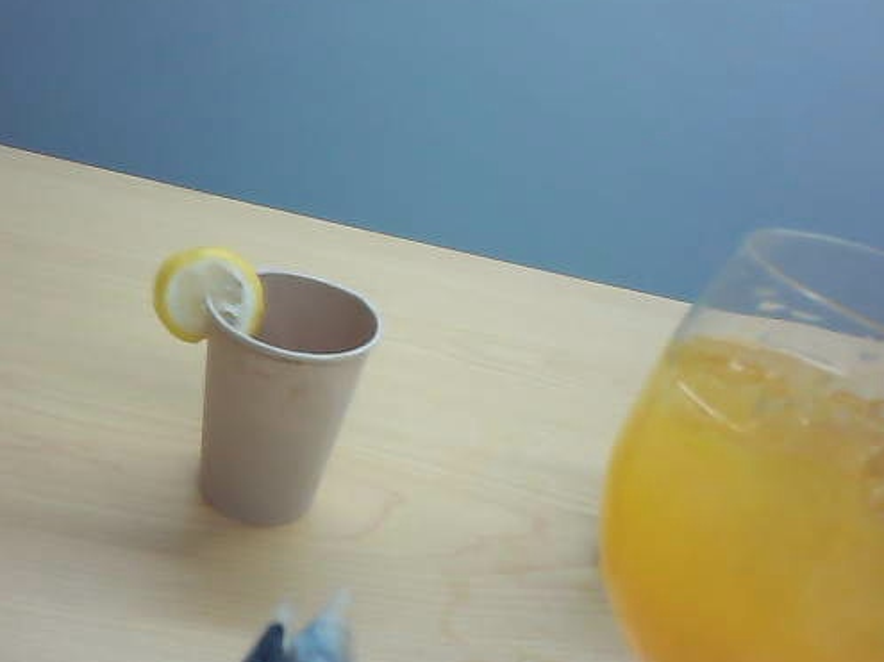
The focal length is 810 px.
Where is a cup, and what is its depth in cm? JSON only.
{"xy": [281, 380], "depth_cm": 31.0}
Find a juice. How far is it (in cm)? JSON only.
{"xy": [767, 514], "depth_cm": 15.2}
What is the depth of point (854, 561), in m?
0.15
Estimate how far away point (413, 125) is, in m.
0.69
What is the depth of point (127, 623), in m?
0.29
